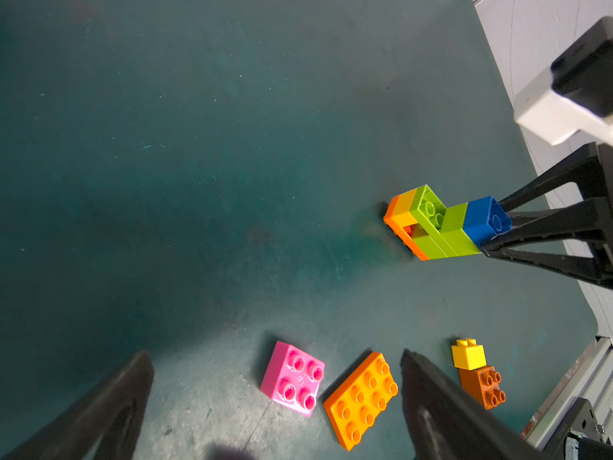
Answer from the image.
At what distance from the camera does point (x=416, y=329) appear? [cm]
26.0 centimetres
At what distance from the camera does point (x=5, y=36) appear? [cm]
12.6 centimetres
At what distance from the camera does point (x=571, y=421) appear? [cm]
37.2 centimetres
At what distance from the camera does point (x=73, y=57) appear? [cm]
14.3 centimetres
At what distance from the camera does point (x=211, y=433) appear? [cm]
14.7 centimetres
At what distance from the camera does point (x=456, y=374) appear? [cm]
27.8 centimetres
